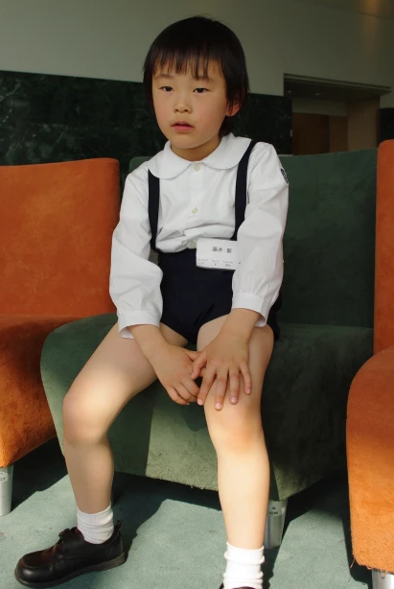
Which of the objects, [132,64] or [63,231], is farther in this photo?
[132,64]

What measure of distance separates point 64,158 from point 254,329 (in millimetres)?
4191

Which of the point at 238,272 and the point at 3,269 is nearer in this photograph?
the point at 238,272

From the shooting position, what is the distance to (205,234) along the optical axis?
1.33m

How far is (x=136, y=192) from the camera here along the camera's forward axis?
54.3 inches

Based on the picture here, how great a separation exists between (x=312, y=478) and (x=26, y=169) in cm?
123

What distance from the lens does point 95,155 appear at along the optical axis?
5.23m

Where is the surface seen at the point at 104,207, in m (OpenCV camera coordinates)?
(-0.26, -0.24, 1.84)

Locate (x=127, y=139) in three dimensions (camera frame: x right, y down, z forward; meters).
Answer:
(-0.56, -1.25, 5.28)

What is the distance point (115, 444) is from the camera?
54.9 inches

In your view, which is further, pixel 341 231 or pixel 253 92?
pixel 253 92

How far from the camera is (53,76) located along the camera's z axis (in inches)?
194

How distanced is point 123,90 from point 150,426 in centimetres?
436

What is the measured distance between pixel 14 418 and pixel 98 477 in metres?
0.36

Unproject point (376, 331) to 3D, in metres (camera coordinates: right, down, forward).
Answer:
(0.40, 0.08, 1.46)

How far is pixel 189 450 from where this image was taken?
132cm

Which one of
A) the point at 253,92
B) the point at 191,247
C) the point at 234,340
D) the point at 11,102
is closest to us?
the point at 234,340

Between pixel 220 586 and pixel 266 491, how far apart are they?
177mm

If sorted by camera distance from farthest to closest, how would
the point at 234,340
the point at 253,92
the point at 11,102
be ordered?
the point at 253,92
the point at 11,102
the point at 234,340

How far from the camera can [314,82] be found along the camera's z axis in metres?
6.45

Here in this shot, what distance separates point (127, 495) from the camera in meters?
1.61

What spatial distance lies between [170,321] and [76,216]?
2.24 feet

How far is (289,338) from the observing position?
1.34m
